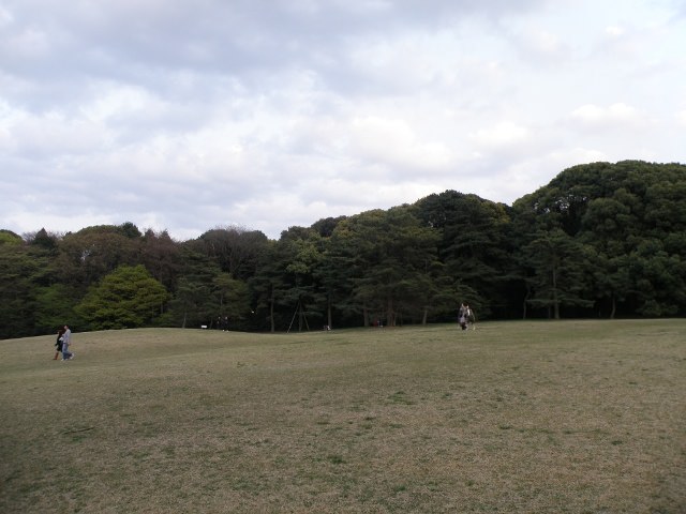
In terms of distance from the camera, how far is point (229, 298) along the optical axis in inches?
1983

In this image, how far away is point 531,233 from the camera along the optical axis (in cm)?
4591

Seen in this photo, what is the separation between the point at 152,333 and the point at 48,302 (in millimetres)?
28510

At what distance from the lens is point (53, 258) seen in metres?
59.2

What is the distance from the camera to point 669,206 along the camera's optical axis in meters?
41.7

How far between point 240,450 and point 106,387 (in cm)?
713

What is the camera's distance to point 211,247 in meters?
61.7

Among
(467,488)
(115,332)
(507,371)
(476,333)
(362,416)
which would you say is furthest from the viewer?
(115,332)

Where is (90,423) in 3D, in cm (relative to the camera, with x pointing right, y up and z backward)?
(-467, -309, -952)

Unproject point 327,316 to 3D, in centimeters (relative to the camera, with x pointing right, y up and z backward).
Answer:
(-168, -643, -5556)

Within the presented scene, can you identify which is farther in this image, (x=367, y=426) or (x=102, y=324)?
(x=102, y=324)

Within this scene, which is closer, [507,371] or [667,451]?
[667,451]

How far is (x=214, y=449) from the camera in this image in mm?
7680

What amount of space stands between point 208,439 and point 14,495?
262 centimetres

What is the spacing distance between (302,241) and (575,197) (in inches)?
1072

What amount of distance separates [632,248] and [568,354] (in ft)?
108

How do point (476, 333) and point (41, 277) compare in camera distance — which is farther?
point (41, 277)

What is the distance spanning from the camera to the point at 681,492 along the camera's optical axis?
565 cm

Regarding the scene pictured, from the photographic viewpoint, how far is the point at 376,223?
4006 cm

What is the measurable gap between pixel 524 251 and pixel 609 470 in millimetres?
41805

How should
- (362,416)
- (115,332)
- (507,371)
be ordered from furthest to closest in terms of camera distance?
1. (115,332)
2. (507,371)
3. (362,416)

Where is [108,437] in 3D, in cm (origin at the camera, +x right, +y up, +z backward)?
(-391, -301, -858)

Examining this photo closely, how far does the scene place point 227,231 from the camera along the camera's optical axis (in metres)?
63.6
